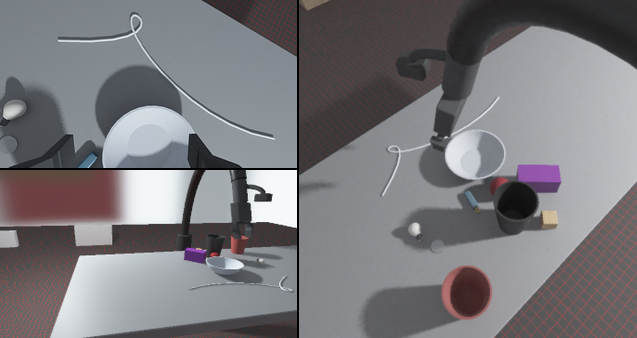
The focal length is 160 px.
the coin seen at (8, 144) camera range = 22 centimeters
depth to the surface at (82, 121) = 23 centimeters
the bulb seen at (12, 111) depth estimate = 21 centimeters
the bowl seen at (148, 140)-the surface at (264, 4) closer to camera = the bowl seen at (148, 140)
depth of the surface at (183, 78) = 25 centimeters
farther item, the surface at (94, 85) vs the surface at (108, 140) = the surface at (94, 85)
